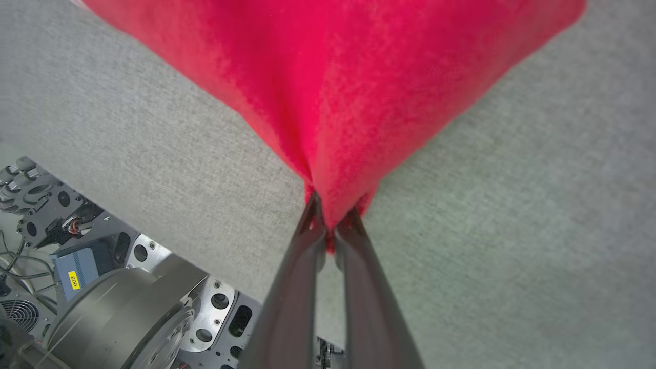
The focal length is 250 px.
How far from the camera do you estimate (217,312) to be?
40.8 cm

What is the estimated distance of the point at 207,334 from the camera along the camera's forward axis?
425mm

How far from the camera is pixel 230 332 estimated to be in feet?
1.38

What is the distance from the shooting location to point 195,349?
0.42 metres

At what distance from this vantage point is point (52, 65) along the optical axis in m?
0.11

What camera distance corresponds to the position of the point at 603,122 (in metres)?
0.08
